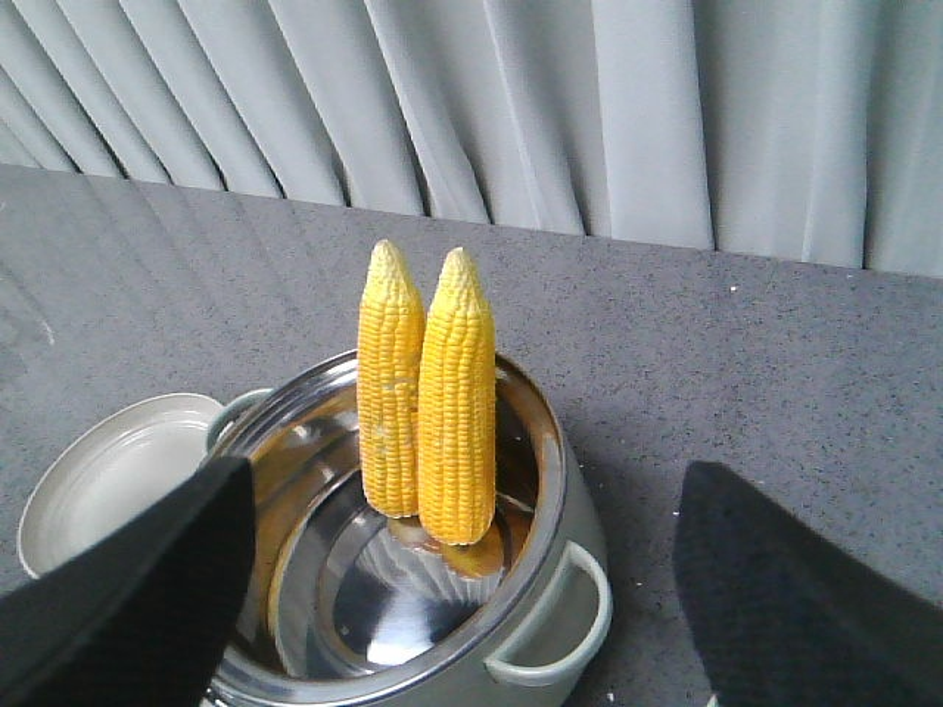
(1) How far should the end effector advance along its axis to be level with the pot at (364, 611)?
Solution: 27.2 cm
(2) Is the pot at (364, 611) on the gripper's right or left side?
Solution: Left
